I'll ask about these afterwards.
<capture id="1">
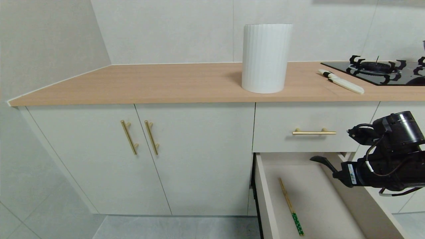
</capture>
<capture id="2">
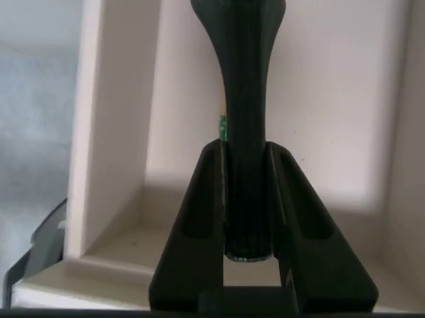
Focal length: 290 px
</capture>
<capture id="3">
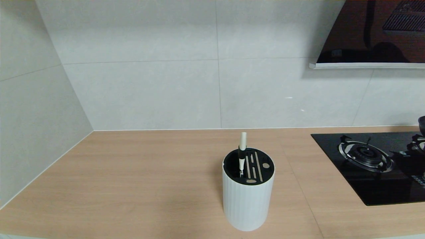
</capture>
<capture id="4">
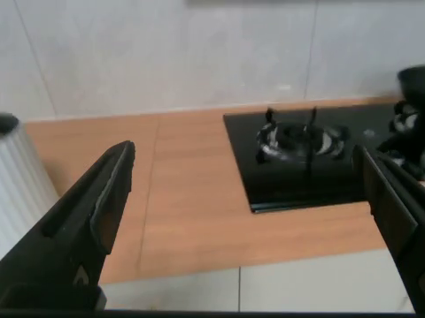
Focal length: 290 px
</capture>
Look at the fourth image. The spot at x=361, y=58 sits thirty-five inches from the camera.
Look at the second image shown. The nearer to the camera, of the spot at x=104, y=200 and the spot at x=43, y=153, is the spot at x=104, y=200.
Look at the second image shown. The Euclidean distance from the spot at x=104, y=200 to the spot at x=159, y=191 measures four inches.
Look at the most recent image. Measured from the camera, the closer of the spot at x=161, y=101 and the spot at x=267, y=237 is the spot at x=267, y=237.
